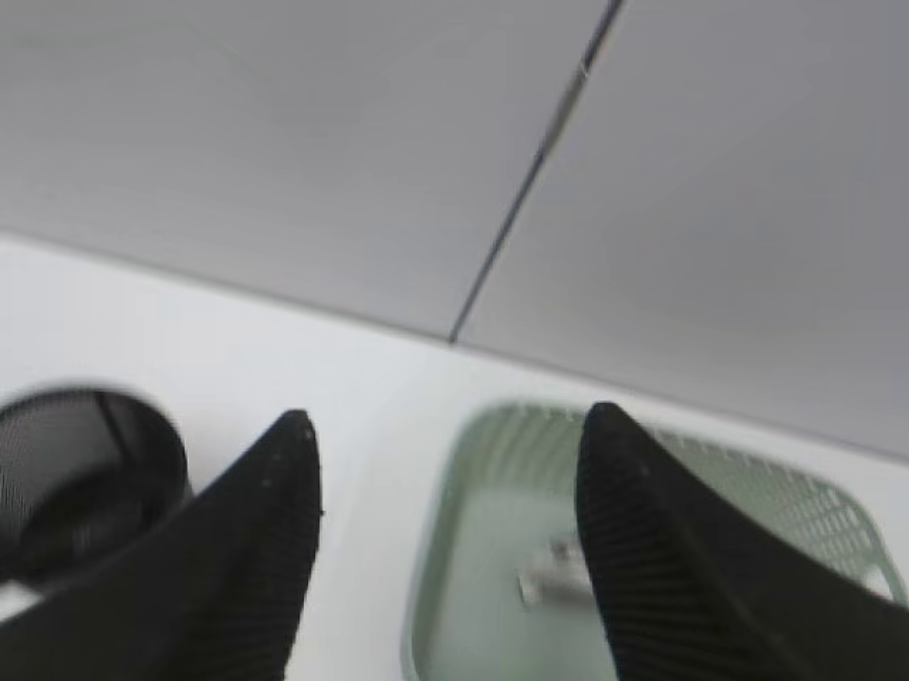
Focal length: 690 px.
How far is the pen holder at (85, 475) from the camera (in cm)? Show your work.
Actual size ≈ 7.2 cm
Edges: (94, 388), (94, 559)
Size in pixels = 559 − 388 = 171 px
Depth = focal length × actual size / size in pixels = 690 × 7.2 / 171 = 29.1 cm
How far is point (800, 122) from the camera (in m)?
0.286
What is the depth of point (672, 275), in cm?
37.1
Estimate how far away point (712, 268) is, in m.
0.363
